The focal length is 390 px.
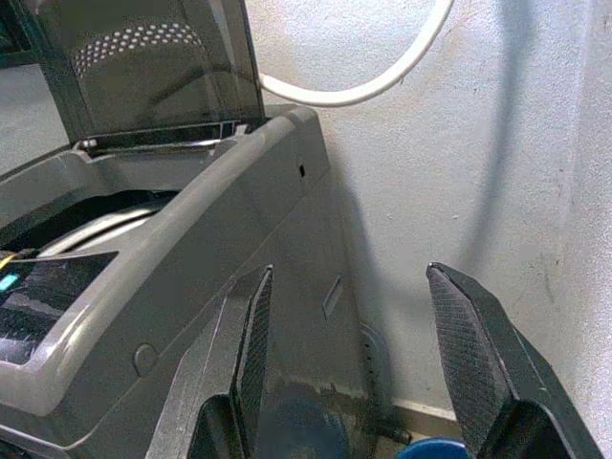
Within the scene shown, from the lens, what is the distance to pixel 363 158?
0.645 m

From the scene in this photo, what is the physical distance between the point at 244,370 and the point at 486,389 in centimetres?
4.7

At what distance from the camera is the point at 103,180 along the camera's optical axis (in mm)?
660

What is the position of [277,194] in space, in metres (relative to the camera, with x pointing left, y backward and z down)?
(0.034, -0.451, -0.036)

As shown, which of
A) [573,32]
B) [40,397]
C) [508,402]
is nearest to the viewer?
[508,402]

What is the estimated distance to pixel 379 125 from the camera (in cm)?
61.1

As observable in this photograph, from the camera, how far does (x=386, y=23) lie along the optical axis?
1.776 feet

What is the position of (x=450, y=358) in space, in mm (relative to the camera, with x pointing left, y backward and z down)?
(-36, -96, 33)

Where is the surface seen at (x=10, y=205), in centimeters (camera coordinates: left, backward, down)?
(45.4, -58.9, -3.2)

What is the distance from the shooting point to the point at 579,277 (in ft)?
1.762

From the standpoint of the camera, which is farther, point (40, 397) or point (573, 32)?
point (573, 32)

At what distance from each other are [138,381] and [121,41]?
496 mm

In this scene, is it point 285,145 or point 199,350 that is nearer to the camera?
point 199,350

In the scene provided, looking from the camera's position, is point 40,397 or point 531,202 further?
point 531,202

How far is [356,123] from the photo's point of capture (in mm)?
621

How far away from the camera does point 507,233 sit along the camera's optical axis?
0.608 meters

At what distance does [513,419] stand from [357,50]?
592mm

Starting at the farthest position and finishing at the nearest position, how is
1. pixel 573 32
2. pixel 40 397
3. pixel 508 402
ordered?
pixel 573 32
pixel 40 397
pixel 508 402

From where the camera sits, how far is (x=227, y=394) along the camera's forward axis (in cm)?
6.9

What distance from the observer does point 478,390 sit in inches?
3.08

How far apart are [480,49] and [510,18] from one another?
4.5 centimetres

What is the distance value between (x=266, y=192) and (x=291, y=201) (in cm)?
5.5

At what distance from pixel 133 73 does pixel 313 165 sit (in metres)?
0.309
